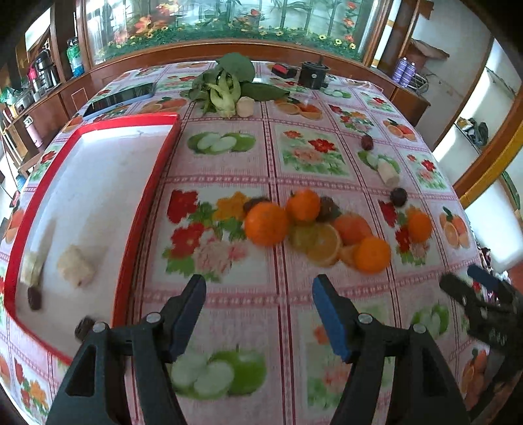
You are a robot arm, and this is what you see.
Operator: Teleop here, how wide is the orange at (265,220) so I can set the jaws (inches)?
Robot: 1.4 inches
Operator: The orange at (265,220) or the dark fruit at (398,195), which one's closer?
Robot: The orange
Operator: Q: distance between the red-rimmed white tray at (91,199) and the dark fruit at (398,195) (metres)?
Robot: 0.377 metres
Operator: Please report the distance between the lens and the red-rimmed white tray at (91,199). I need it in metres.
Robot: 0.174 metres
